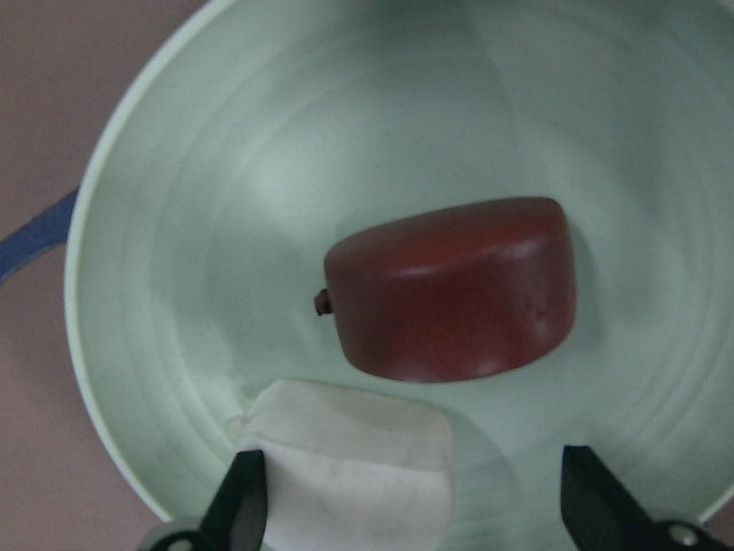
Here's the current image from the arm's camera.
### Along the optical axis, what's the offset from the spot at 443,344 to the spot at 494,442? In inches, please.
By about 2.3 inches.

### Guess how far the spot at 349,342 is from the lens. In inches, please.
About 5.3 inches from the camera.

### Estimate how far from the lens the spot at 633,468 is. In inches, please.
Around 7.1 inches.

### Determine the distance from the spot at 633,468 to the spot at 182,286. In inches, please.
That's roughly 6.2 inches.

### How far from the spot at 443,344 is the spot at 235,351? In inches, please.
2.8 inches

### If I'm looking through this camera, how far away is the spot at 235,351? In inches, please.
The depth is 6.3 inches.

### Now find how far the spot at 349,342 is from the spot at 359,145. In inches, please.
Roughly 2.1 inches in a straight line.

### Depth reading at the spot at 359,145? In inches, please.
That's 5.6 inches.

